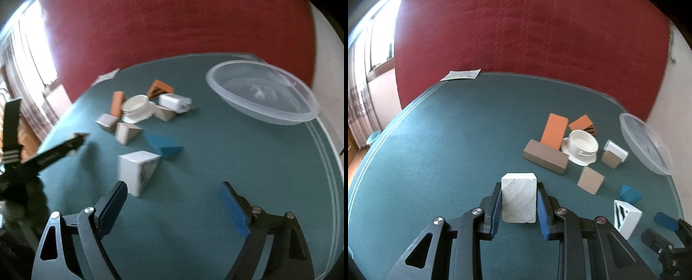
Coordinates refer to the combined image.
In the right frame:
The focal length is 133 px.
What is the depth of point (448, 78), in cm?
37.7
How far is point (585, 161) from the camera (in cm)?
17.1
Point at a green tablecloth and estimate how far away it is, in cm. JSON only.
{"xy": [455, 140], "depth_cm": 17.7}
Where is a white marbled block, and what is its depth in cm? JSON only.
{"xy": [519, 200], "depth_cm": 9.7}
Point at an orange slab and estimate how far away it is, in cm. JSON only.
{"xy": [554, 131], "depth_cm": 18.0}
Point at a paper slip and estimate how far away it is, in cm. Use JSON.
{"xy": [460, 74], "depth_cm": 40.3}
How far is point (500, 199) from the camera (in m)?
0.090
